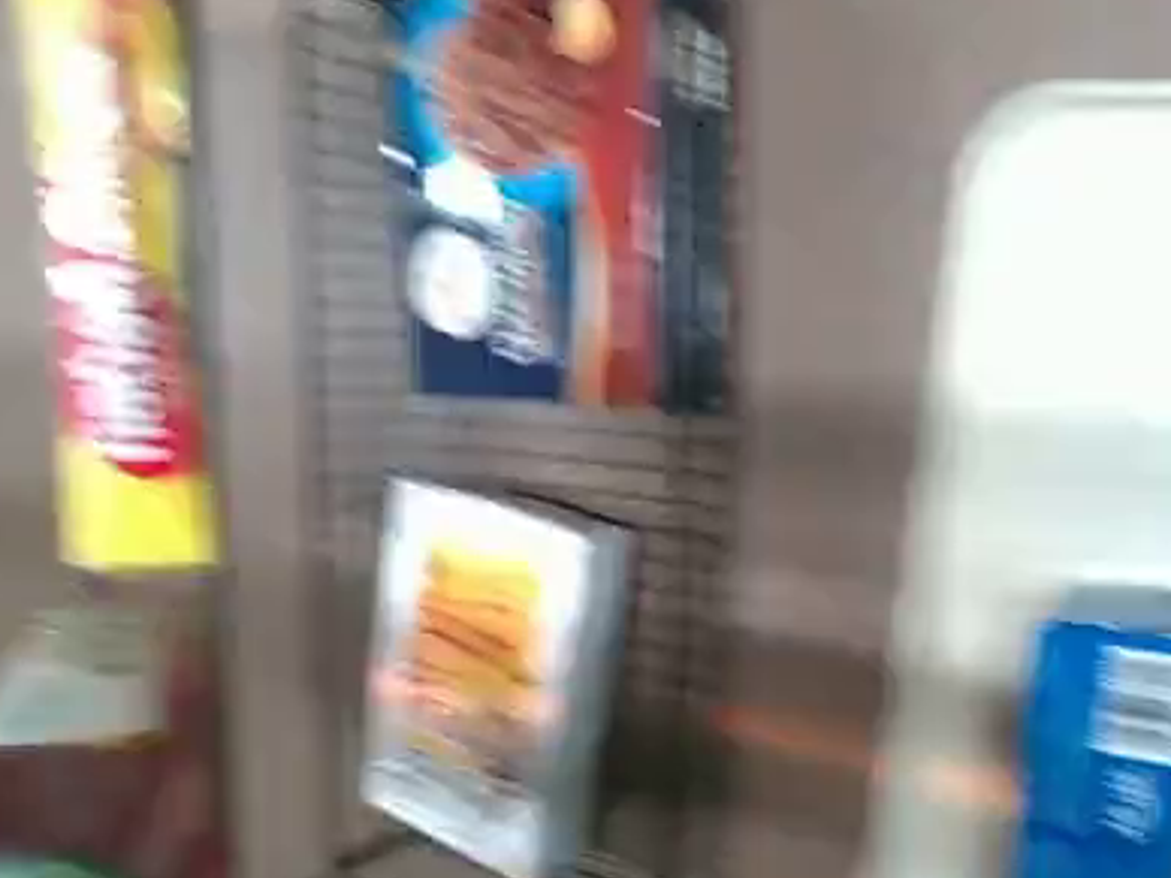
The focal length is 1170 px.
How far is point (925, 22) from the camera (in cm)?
40.7
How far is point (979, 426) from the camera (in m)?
0.42
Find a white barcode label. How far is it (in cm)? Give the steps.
Position in the image: (1145, 689)
Opposite edges: (1139, 759), (1153, 651)
Size in pixels = sqrt((1153 - 1139)**2 + (759 - 651)**2) = 109 px
Actual size ~ 3.4 cm
Depth = focal length * actual size / size in pixels = 1170 * 3.4 / 109 = 36.5 cm
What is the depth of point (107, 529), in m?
0.34
